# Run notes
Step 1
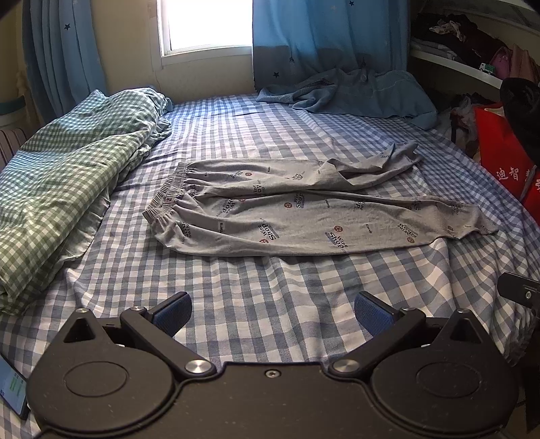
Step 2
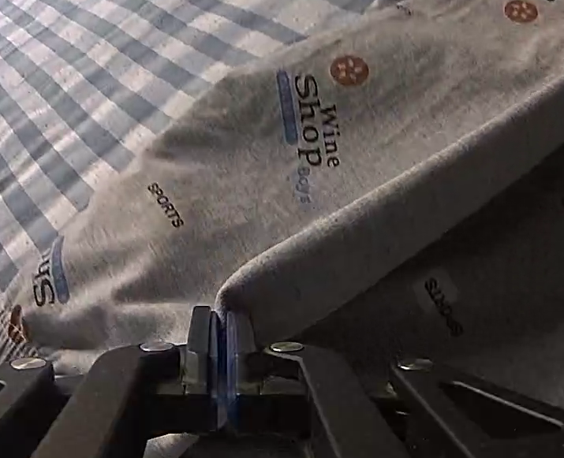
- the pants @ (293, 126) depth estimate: 9.3 inches
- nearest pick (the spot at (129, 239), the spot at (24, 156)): the spot at (129, 239)
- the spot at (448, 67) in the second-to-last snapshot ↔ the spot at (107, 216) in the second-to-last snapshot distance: 63.3 inches
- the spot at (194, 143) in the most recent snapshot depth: 9.4 inches
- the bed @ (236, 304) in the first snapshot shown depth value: 14.4 inches
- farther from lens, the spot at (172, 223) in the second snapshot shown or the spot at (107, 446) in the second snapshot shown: the spot at (172, 223) in the second snapshot shown
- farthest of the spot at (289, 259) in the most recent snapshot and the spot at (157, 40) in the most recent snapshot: the spot at (157, 40) in the most recent snapshot
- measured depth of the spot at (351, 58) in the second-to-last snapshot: 46.6 inches
